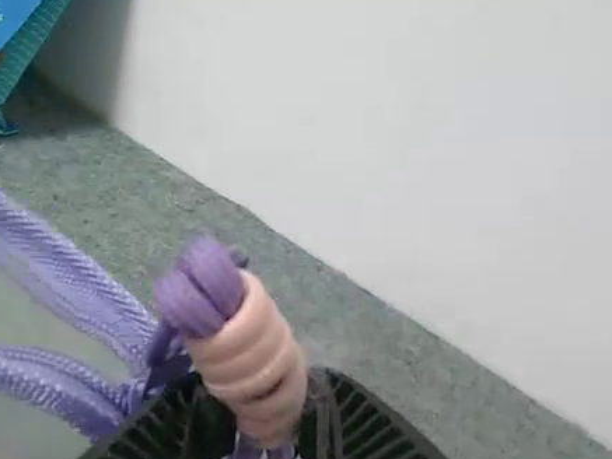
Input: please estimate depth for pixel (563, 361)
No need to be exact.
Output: 46 cm.
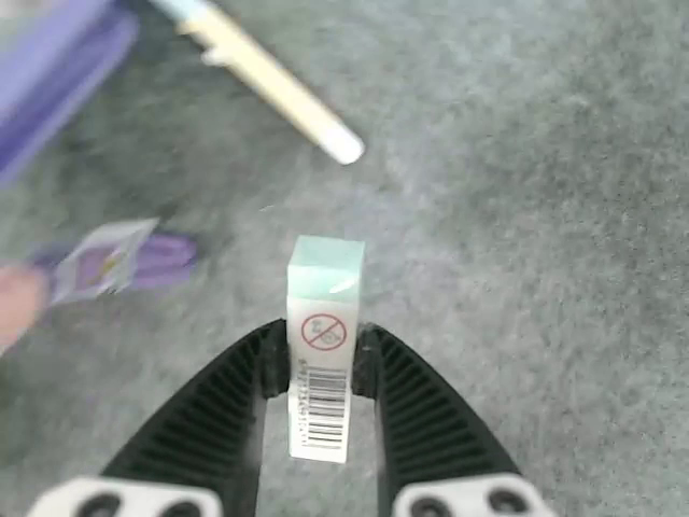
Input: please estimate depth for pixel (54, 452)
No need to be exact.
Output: 25 cm.
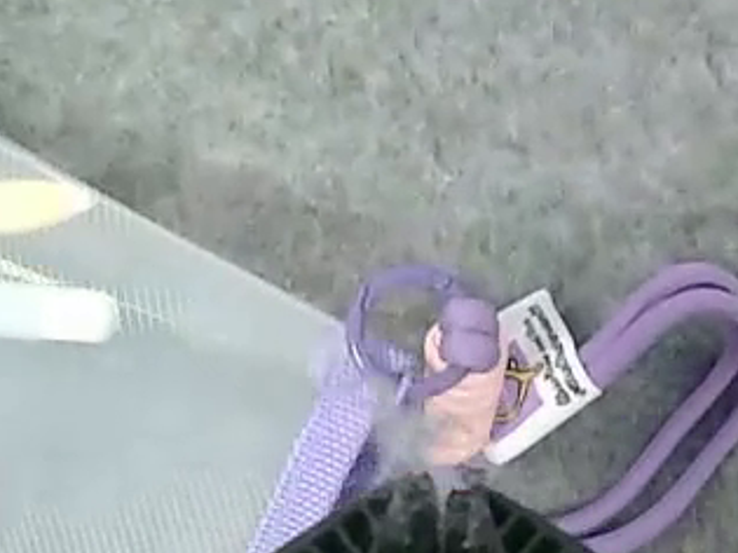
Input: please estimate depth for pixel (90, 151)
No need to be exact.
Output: 27 cm.
